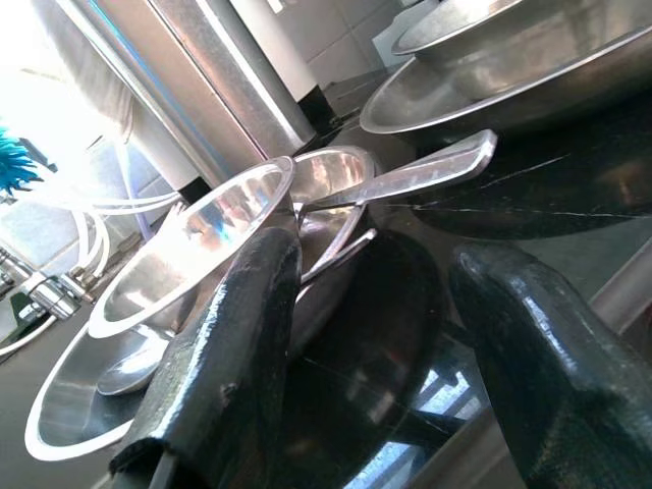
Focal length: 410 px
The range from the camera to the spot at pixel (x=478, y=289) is 3.1 in.
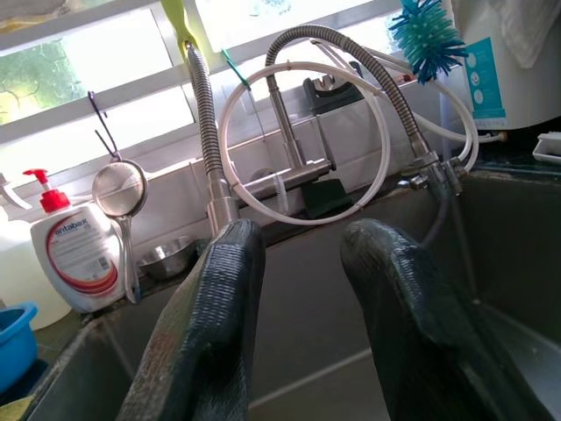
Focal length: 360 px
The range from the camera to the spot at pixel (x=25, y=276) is 17.2 in.
